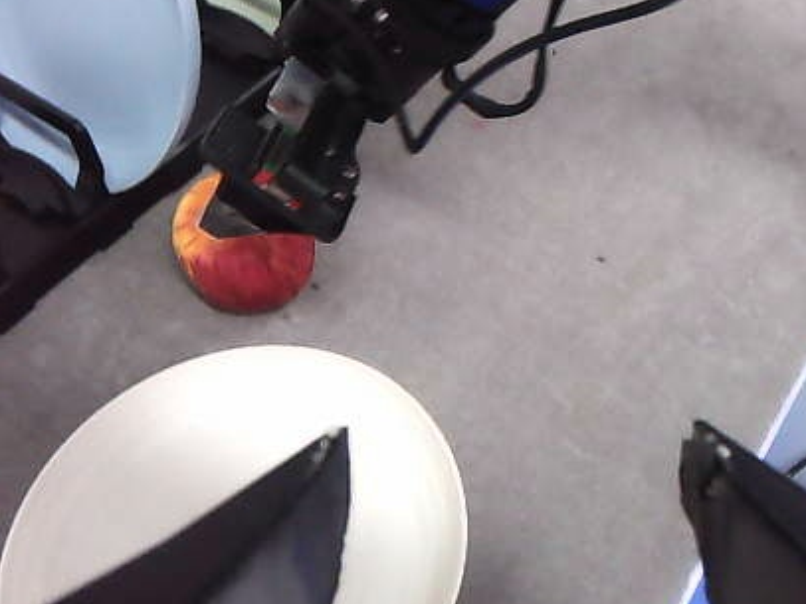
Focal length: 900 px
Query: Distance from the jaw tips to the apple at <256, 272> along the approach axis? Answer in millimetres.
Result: 320 millimetres
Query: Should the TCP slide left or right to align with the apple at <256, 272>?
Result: left
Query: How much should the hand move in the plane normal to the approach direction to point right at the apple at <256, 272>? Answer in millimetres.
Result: left by 136 millimetres, down by 90 millimetres
